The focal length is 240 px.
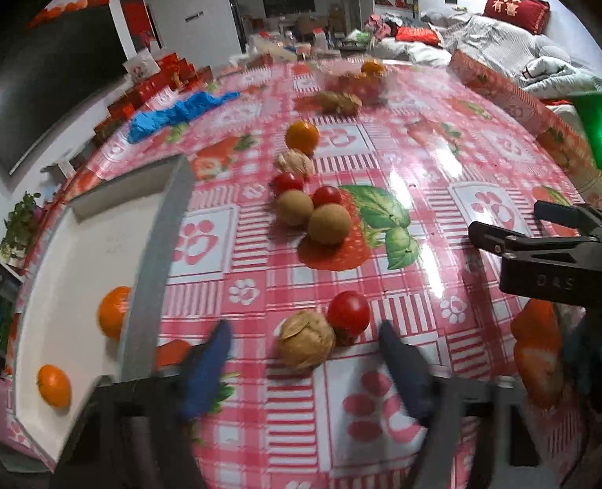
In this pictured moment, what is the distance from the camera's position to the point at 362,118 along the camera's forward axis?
269 millimetres

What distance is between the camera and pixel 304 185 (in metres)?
0.201

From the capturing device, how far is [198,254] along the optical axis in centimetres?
17.2

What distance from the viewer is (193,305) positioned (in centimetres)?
14.7

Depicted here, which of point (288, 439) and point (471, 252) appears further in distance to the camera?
point (471, 252)

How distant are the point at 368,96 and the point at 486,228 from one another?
0.832 ft

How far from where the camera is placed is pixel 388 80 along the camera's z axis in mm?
263

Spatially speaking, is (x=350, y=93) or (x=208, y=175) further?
(x=350, y=93)

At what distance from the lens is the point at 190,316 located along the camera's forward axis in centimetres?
14.2

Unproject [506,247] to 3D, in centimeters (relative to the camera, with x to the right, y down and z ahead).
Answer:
(11.8, -0.1, 10.2)

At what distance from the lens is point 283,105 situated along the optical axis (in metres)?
0.322

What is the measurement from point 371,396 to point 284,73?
0.591 meters

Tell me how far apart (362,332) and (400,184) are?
12.9 centimetres

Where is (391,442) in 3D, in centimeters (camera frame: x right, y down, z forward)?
(4.5, 9.8, 8.5)

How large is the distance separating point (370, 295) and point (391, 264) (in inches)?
1.01

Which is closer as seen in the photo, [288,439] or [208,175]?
[288,439]

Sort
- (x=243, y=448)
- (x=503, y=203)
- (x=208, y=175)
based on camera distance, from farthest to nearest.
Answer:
(x=208, y=175) > (x=503, y=203) > (x=243, y=448)

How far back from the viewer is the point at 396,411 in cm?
9.4

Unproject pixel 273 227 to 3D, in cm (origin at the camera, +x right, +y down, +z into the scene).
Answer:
(-2.0, -1.3, 17.7)

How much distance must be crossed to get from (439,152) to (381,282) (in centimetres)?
17.3

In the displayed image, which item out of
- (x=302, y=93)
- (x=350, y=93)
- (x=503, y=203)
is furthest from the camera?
(x=302, y=93)

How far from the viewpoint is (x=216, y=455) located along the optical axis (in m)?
0.089

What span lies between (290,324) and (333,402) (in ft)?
0.159
